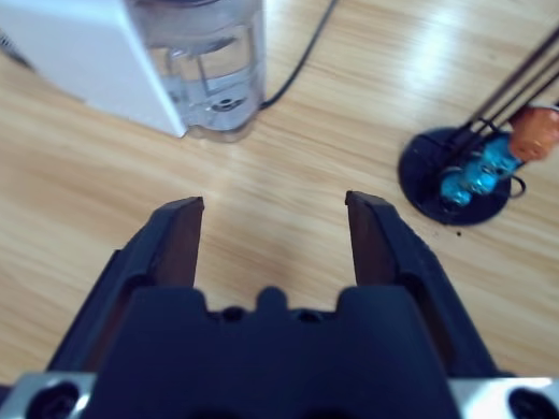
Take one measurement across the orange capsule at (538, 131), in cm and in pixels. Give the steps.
Real span ~ 3.2 cm
Edge pixels: (518, 111), (554, 148)
Apparent span = sqrt((554 - 518)**2 + (148 - 111)**2) = 52 px
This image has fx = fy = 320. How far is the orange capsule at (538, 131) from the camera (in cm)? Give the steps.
Distance = focal length * real span / apparent span = 320 * 3.2 / 52 = 19.7 cm
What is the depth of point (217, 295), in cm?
30.0
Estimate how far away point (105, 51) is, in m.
0.246
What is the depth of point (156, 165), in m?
0.340
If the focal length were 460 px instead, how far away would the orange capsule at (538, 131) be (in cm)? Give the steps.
Distance = focal length * real span / apparent span = 460 * 3.2 / 52 = 28.3 cm
